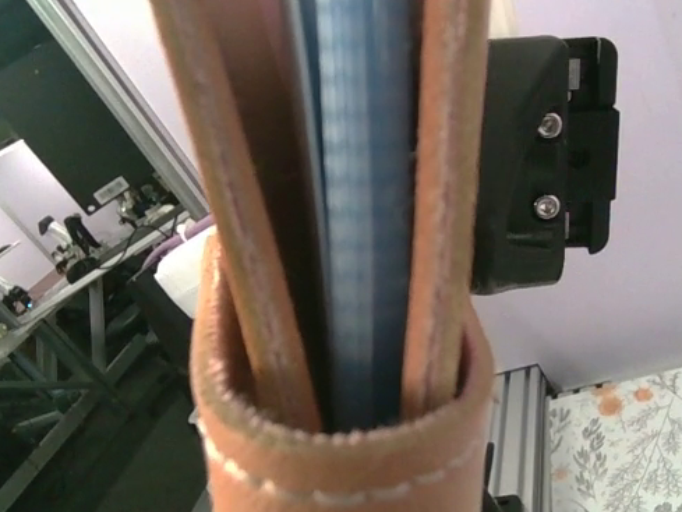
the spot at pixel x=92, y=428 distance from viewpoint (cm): 323
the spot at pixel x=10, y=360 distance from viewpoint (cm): 326
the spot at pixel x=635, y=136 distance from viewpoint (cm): 61
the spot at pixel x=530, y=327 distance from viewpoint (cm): 78
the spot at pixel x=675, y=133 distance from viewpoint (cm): 59
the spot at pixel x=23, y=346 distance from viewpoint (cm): 327
